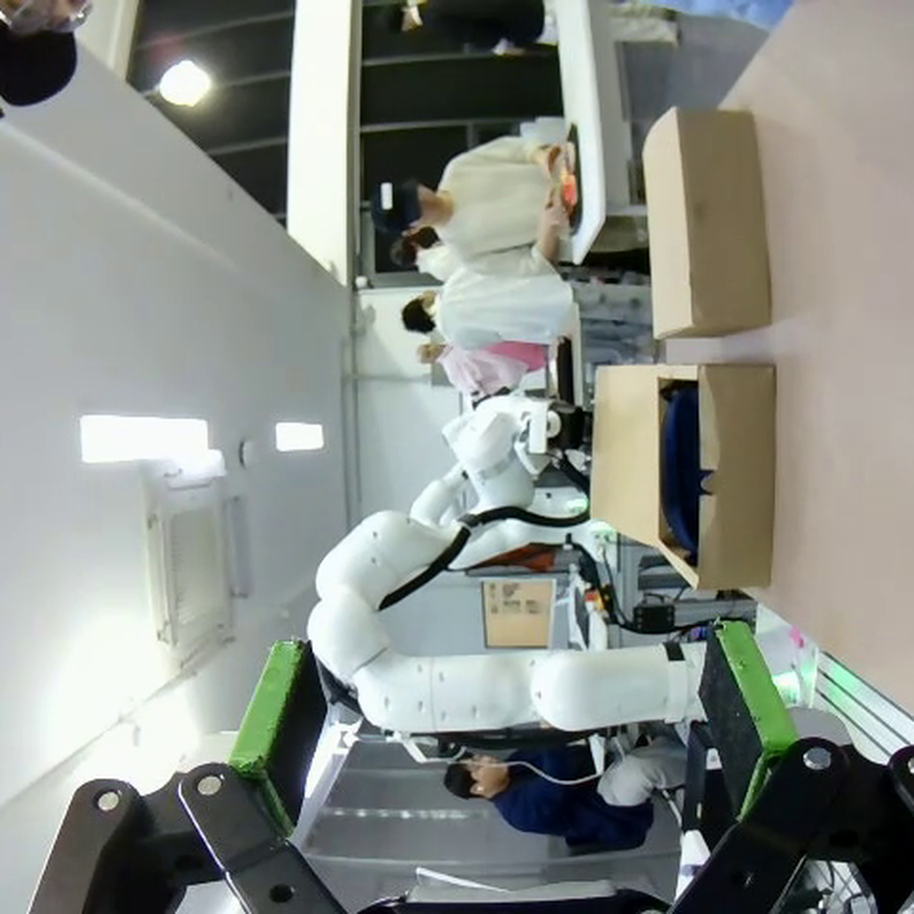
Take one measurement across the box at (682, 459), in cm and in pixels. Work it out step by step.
Actual span ~ 25.2 cm
Edges: (682, 366), (682, 576)
Apparent span = 576 - 366 = 210 px
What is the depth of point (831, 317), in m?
0.538
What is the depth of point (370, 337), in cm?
598.4
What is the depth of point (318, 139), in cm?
578.4
